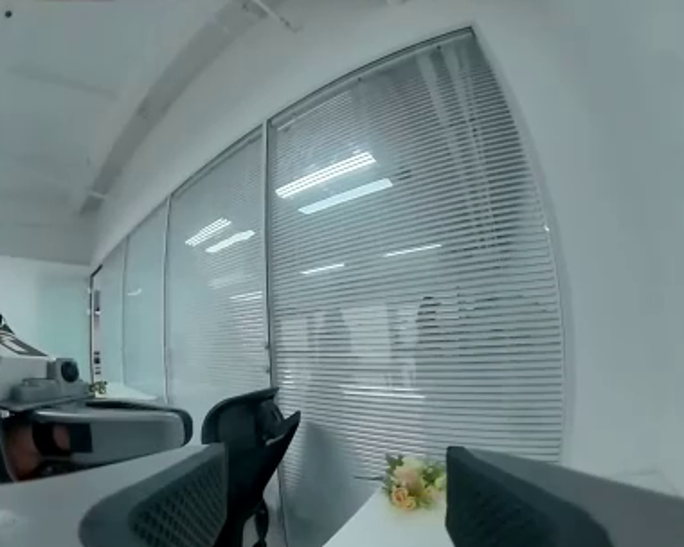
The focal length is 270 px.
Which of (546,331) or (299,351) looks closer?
(546,331)

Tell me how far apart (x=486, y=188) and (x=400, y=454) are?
97.2 centimetres

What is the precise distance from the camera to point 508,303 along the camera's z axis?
76.3 centimetres

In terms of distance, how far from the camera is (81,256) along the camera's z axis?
366.5cm

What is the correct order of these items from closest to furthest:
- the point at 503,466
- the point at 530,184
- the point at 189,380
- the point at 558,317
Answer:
1. the point at 503,466
2. the point at 558,317
3. the point at 530,184
4. the point at 189,380

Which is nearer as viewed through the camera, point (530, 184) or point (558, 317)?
point (558, 317)

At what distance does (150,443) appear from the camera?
126 millimetres

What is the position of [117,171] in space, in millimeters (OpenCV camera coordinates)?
(-3326, -1649, 3320)

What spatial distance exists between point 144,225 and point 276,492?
2.745 m

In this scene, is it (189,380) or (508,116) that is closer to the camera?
(508,116)

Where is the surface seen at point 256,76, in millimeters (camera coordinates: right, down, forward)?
(-588, -1431, 1718)

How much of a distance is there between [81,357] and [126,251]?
2.476 meters

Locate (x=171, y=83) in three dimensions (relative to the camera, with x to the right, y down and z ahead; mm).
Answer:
(-1748, -2078, 2338)

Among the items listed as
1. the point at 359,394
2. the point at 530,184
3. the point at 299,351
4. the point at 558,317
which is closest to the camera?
the point at 558,317

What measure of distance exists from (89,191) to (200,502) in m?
5.393

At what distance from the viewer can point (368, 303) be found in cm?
100.9

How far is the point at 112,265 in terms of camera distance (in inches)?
120.21

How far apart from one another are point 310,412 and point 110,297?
353.5cm

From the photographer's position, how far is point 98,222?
385.5cm

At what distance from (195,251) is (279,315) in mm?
969

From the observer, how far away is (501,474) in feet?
0.183

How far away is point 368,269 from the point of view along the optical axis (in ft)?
3.399

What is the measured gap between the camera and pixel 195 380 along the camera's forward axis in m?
1.546
